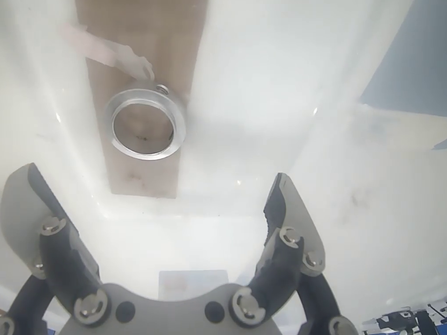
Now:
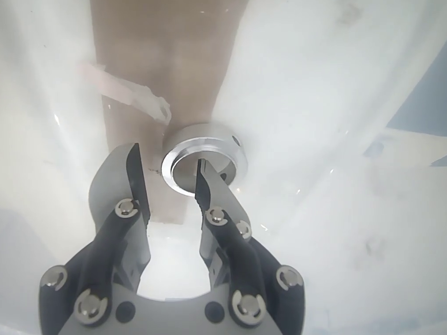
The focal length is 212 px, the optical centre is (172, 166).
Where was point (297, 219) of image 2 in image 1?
hidden
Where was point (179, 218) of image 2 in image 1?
[171, 192]
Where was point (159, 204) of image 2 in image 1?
[150, 178]
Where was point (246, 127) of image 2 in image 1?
[228, 86]
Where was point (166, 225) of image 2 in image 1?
[160, 200]
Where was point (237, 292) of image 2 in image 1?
on the gripper
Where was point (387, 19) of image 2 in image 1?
out of view
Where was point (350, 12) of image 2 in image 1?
out of view
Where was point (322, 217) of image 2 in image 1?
[312, 184]
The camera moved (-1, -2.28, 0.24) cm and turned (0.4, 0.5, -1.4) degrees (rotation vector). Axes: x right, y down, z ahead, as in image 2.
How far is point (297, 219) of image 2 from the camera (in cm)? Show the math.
Same point in image 1: hidden, so can't triangulate
Estimated depth ≈ 17.5 cm
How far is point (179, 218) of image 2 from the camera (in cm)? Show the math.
Same point in image 1: (171, 192)
Lens distortion: small
Without the rotation = (171, 192) rotated by (-0.4, -0.5, 1.4) degrees = (168, 193)
Disparity in y = 193 − 218 = -25 px
Pixels from centre = 193 − 166 = 27 px
Depth = (focal length × move down − pixels from centre × move ahead) ÷ disparity = (212 × (-2.28) − 27 × 0.24) ÷ (-25) = (-483.36 − 6.48) ÷ (-25) = -489.84 ÷ (-25) = 19.6 cm
